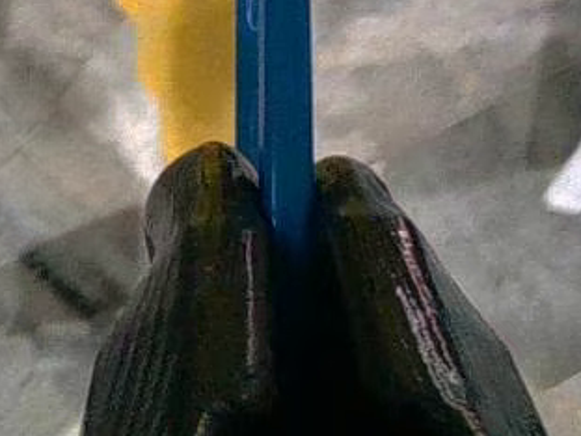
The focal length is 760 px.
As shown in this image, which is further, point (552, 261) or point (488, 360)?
point (552, 261)

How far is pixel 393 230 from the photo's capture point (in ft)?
0.248

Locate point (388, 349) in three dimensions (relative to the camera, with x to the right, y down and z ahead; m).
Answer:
(0.008, 0.011, 0.064)

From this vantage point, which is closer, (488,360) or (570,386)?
(488,360)

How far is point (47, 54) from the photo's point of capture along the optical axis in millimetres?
849

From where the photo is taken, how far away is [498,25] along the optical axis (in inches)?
36.55

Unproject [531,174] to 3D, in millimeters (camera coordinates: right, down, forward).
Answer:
(270, -50, 873)

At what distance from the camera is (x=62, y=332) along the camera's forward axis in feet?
2.477

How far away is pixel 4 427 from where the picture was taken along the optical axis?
72.2 cm

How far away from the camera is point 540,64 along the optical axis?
91.9 cm

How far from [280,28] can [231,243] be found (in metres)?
0.028

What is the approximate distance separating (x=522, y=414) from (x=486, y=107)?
86.7 cm

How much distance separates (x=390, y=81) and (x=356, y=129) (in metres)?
0.077

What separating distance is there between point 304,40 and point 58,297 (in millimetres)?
729

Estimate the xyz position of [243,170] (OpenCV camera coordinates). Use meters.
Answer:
(-0.006, -0.005, 0.087)

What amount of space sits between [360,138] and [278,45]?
0.786 m

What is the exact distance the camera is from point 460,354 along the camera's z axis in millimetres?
65

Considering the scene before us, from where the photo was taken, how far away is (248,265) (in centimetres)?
7.0

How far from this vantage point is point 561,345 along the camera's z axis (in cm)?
81.6

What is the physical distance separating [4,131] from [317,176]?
803mm

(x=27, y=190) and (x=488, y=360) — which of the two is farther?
(x=27, y=190)
